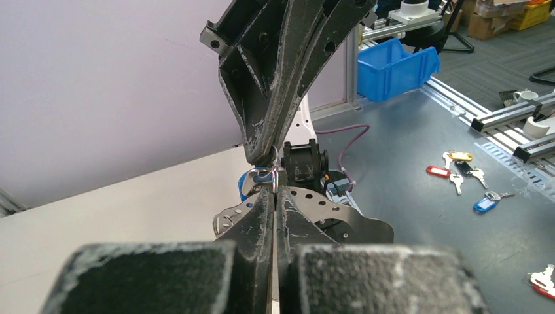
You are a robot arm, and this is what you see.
- If you swept your eyes down from the top edge of the picture, which of the slim silver key at (446, 154) or the blue-tagged key at (488, 203) would you come to first? Answer in JSON.
- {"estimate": "the slim silver key"}
- If rows were numbered upward starting from the bottom edge, which of the blue-tagged key at (488, 203) or the slim silver key at (446, 154) would be in a higher-numbered row? Answer in JSON.
- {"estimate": "the slim silver key"}
- To centre the blue-tagged key at (488, 203) in the photo, should the camera be panned left or right? Answer in JSON.
- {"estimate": "right"}
